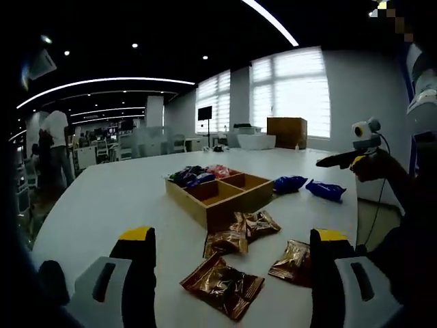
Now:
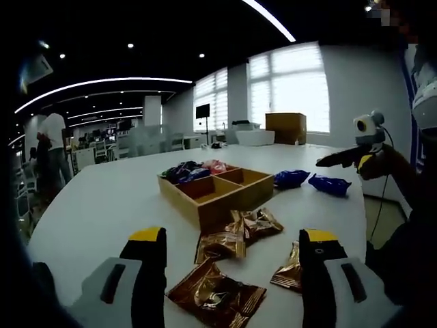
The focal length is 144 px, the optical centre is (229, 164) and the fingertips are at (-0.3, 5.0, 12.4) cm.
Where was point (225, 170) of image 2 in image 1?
[229, 175]
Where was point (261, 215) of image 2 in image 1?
[261, 217]
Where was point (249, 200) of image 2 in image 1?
[250, 203]
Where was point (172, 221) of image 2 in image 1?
[179, 221]
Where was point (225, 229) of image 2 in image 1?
[230, 228]
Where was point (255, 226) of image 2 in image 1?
[255, 226]
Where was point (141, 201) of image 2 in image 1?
[149, 203]
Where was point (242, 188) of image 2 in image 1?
[244, 193]
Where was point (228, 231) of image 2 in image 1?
[232, 230]
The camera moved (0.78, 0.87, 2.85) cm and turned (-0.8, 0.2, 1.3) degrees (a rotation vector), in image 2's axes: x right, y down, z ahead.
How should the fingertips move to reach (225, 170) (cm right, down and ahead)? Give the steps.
Same point in image 1: (229, 175)
Lens distortion: small
With the camera's turn undone = (229, 175) rotated by (0.8, -0.2, -1.3) degrees = (229, 173)
Shift in x = 229 - 225 = 4 px, too small to triangulate
Depth ≈ 38.7 cm
Right of the camera = (x - centre x) · depth / focal length = (225 - 229) · 38.7 / 144 = -1.1 cm
Down from the camera = (y - centre y) · depth / focal length = (170 - 164) · 38.7 / 144 = 1.6 cm
From the fingertips = (right, down, depth) - fingertips = (-1.1, 1.6, 38.7) - (-0.3, 5.0, 12.4) = (-0.8, -3.4, 26.3) cm
Between the fingers? no
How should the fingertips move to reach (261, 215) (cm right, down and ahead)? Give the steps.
Same point in image 1: (261, 217)
Lens distortion: small
With the camera's turn undone = (261, 217) rotated by (0.8, -0.2, -1.3) degrees = (261, 214)
Shift in y = 214 - 215 = -1 px, too small to triangulate
Depth ≈ 22.5 cm
Right of the camera ≈ 5.3 cm
Down from the camera ≈ 8.6 cm
From the fingertips = (right, down, depth) - fingertips = (5.3, 8.6, 22.5) - (-0.3, 5.0, 12.4) = (5.6, 3.6, 10.1) cm
Between the fingers? no
